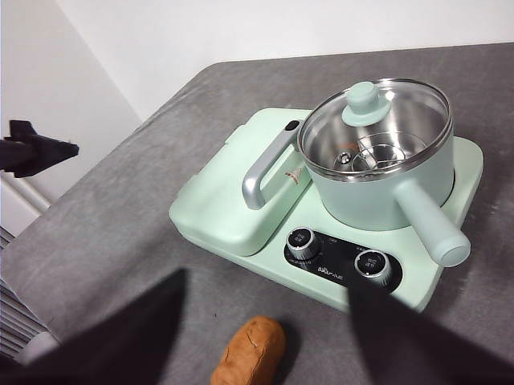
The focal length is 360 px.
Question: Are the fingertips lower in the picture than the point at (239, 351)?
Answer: No.

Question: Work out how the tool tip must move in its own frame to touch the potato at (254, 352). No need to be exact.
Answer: Go 0 inches to the left, 8 inches down and 7 inches forward.

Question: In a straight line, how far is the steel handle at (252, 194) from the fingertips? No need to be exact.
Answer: Approximately 12 inches.

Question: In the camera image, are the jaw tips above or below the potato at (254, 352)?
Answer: The jaw tips appear above the potato at (254, 352) in the camera image.

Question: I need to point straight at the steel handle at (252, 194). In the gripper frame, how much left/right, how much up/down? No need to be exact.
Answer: The sideways and vertical offset from the gripper's axis to the steel handle at (252, 194) is 1 inch to the left and 3 inches down.

